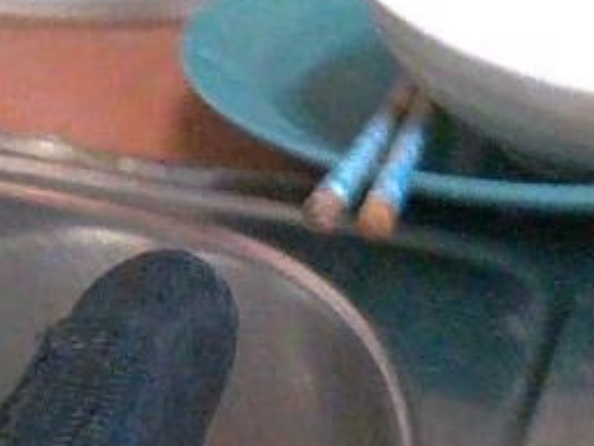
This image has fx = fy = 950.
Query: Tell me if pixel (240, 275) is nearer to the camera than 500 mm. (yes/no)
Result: yes
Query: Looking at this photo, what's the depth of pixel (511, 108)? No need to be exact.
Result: 219 mm
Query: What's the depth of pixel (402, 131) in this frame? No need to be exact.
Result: 243 mm
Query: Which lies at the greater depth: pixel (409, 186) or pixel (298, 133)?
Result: pixel (298, 133)
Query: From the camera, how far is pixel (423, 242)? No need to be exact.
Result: 250 mm
